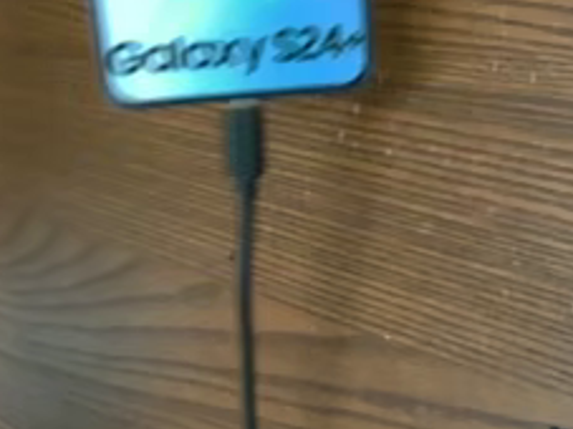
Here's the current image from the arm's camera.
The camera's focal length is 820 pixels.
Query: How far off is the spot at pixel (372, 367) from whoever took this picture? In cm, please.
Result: That's 29.3 centimetres.
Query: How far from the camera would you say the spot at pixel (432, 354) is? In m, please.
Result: Depth: 0.276 metres.
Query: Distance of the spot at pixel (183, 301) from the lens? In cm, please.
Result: Approximately 35.2 centimetres.
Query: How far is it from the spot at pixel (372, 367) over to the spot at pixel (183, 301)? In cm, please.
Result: I'd say 9.7 centimetres.
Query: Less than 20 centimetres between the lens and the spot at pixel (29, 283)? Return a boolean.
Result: False
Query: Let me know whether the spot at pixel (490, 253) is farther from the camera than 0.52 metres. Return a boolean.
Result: False
